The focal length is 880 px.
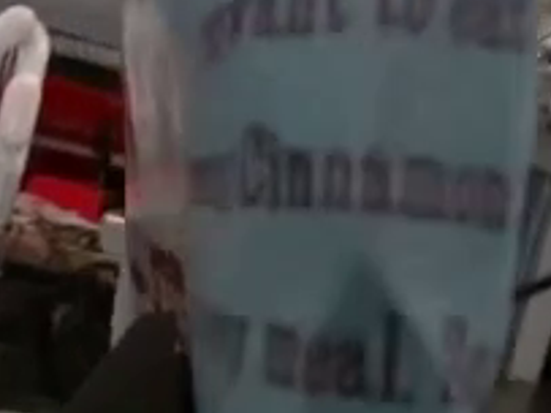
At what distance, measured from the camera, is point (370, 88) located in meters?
0.059

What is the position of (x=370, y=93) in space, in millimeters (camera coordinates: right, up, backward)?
(6, 7, -59)

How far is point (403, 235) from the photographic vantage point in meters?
0.060

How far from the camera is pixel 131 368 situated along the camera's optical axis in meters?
0.085

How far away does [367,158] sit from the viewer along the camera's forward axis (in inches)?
2.34

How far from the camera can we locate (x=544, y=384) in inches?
197.85

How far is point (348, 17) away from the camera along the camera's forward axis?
0.059m

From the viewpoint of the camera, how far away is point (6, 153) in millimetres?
2388

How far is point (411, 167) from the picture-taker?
6.0cm

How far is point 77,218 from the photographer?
289.2cm
